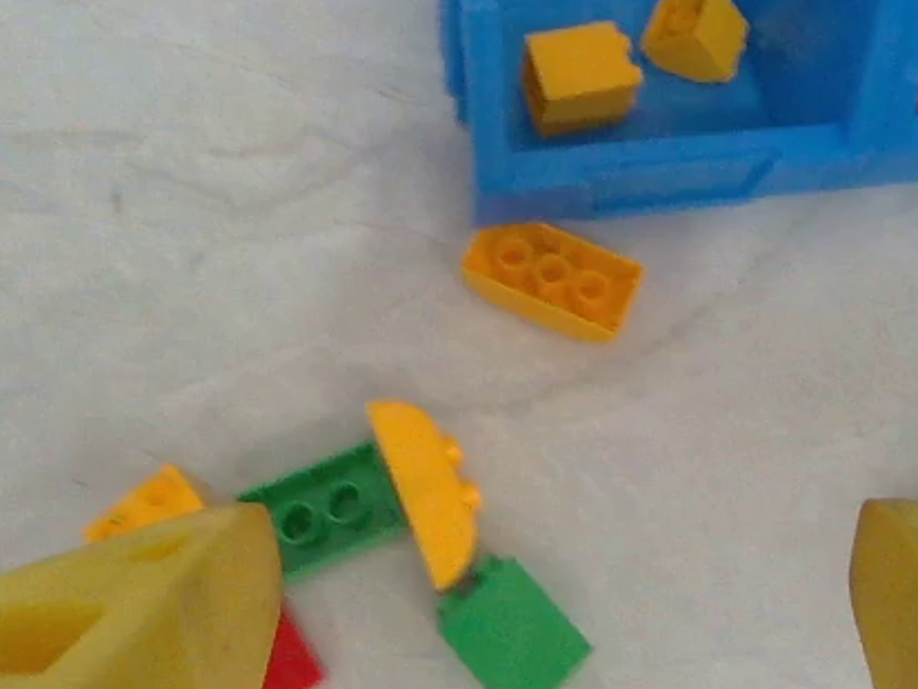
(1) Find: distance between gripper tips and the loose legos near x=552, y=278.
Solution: roughly 9.6 inches
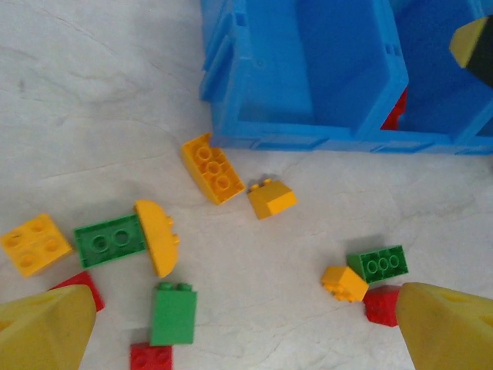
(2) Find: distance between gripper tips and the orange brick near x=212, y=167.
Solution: roughly 7.9 inches
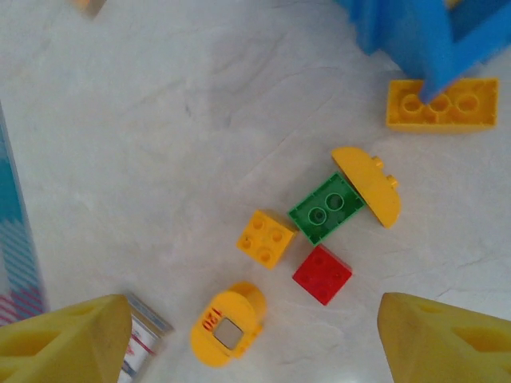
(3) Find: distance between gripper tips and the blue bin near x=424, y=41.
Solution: roughly 6.2 inches
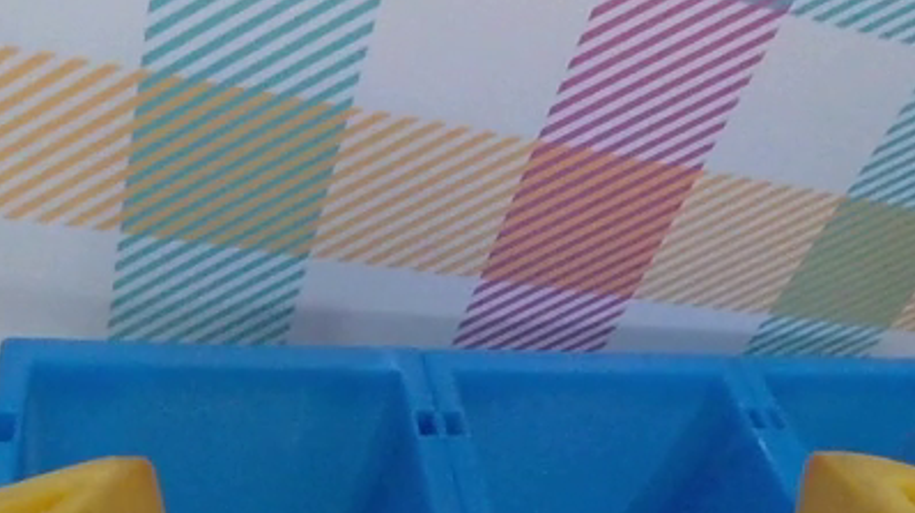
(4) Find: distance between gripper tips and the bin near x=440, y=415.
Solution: roughly 10.0 inches
